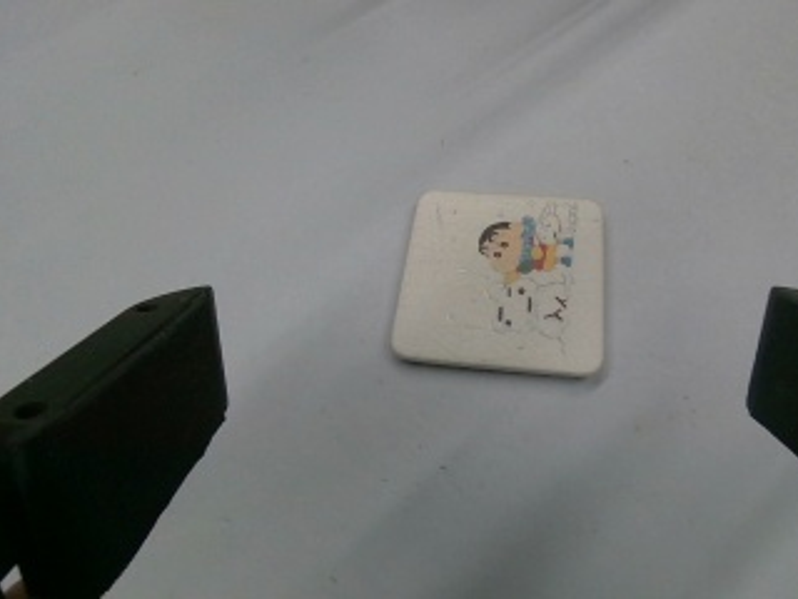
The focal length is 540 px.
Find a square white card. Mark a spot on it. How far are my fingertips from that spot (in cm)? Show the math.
Where the fingertips would meet: pixel (492, 335), depth ≈ 11.4 cm
Square white card: pixel (499, 310), depth ≈ 15.9 cm
Ahead = object depth - fingertip depth = 15.9 - 11.4 = 4.5 cm
Right of the fingertips ≈ 0.6 cm
Down from the fingertips ≈ -0.4 cm
Total distance = sqrt(ahead^2 + right^2 + down^2) = sqrt(4.5^2 + 0.6^2 + (-0.4)^2) = 4.6 cm
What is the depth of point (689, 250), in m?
0.166
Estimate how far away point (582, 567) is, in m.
0.129
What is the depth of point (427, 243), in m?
0.172
